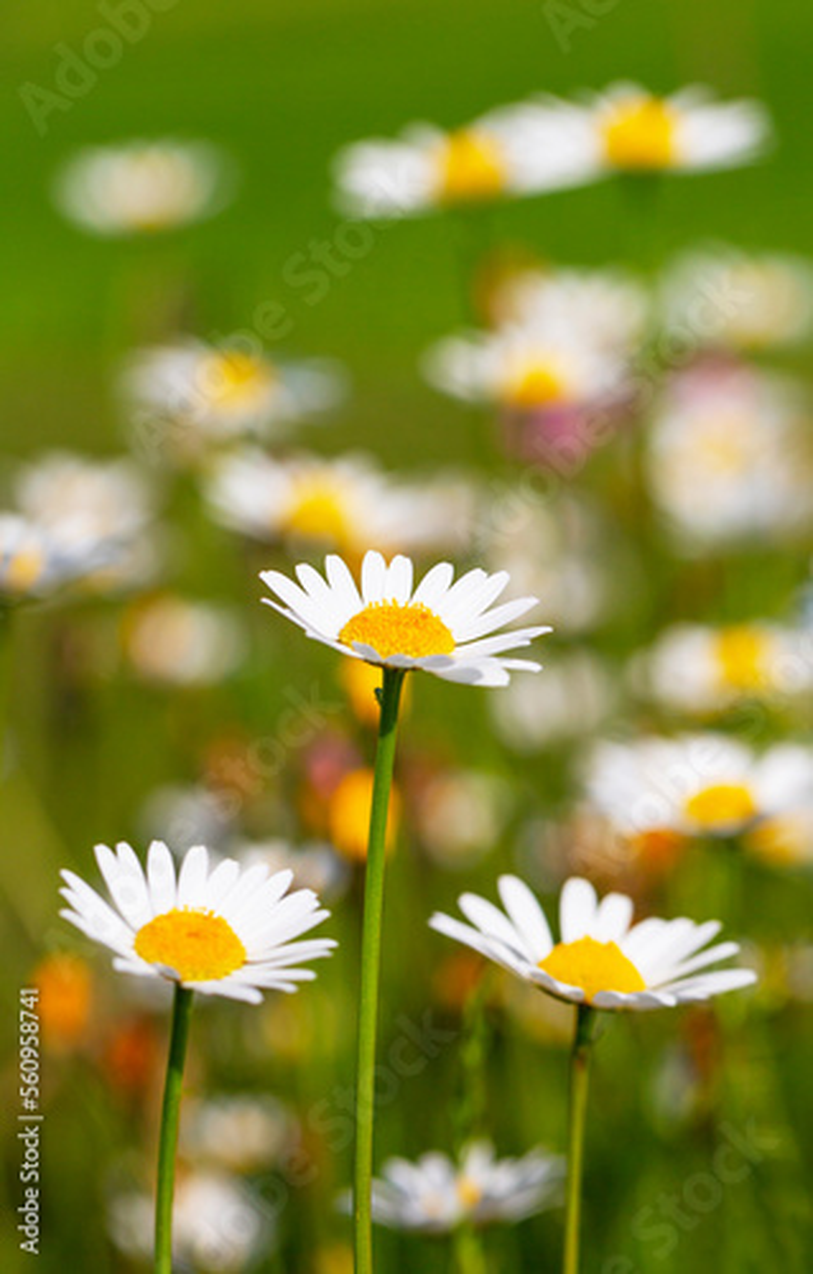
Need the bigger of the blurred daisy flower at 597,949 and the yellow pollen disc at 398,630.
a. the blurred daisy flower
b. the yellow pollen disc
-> a
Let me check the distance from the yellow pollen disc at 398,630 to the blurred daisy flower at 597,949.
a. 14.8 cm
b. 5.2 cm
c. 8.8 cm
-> b
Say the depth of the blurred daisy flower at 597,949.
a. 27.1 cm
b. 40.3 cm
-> b
